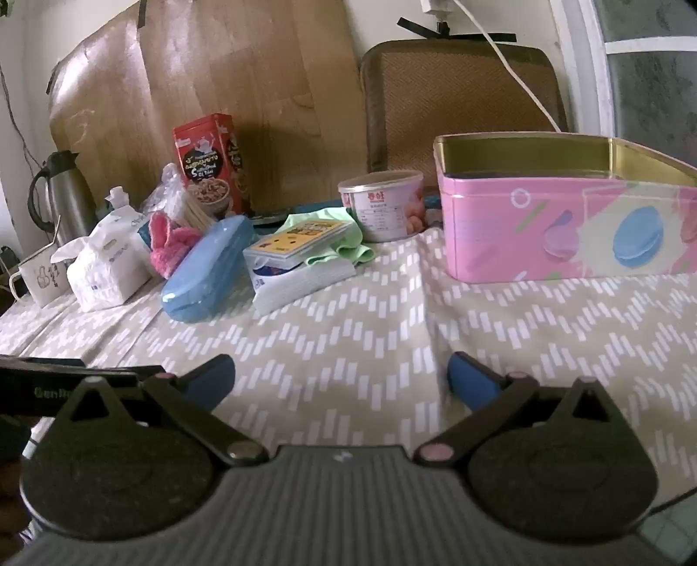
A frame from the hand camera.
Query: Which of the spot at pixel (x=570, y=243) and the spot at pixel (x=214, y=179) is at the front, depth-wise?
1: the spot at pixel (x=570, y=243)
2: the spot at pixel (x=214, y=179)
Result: 1
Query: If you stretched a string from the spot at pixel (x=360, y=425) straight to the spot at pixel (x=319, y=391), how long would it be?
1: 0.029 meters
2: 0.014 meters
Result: 1
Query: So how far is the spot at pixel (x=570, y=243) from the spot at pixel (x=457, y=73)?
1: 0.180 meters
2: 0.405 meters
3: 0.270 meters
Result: 2
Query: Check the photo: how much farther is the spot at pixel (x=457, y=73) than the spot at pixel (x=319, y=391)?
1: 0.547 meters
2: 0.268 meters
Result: 2
